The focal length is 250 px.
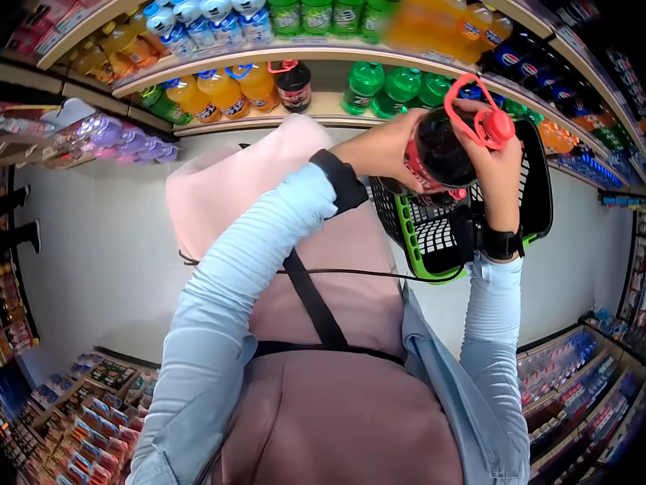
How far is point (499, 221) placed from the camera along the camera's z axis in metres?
0.214

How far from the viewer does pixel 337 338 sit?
1.064ft

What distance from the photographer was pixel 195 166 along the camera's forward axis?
1.631ft

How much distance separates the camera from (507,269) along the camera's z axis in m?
0.233

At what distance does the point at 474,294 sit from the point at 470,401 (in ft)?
0.522

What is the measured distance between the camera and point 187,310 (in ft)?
0.682

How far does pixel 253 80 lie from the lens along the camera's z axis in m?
0.590

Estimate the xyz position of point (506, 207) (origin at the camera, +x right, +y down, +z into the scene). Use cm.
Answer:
(19.2, -3.6, 20.4)

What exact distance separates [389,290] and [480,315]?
0.169 m

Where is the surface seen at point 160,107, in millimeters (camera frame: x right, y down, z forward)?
(-549, -468, 617)

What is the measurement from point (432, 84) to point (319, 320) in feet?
2.314

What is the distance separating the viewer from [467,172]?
0.831ft

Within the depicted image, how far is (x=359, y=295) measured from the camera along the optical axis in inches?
15.62

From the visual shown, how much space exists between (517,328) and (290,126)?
0.552 metres

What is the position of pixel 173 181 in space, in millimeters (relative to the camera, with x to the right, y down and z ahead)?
(-333, -139, 470)

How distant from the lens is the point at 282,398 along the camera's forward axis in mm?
187
